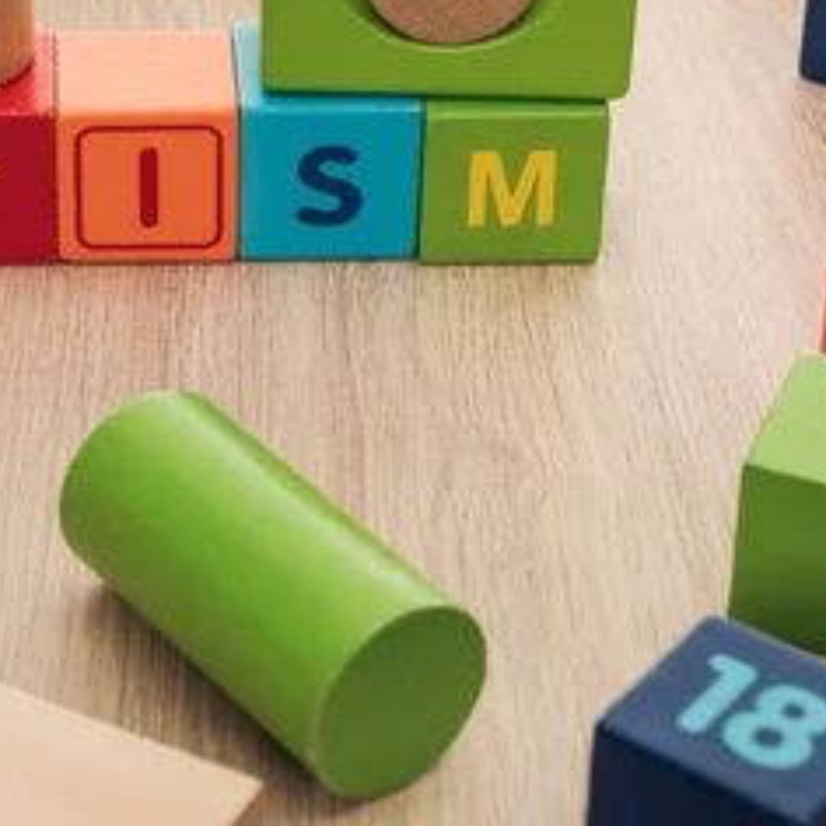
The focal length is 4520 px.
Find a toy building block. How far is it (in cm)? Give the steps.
Pixel: (274, 593)
Endpoints: (92, 432), (449, 743)
Size in the image = √((449 − 92)² + (743 − 432)²) = 473 px
Actual size ≈ 6.3 cm
Depth = focal length × actual size / size in the image = 4520 × 6.3 / 473 = 60.2 cm
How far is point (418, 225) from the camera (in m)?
0.71
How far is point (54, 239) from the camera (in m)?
0.71
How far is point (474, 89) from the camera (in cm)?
70.1
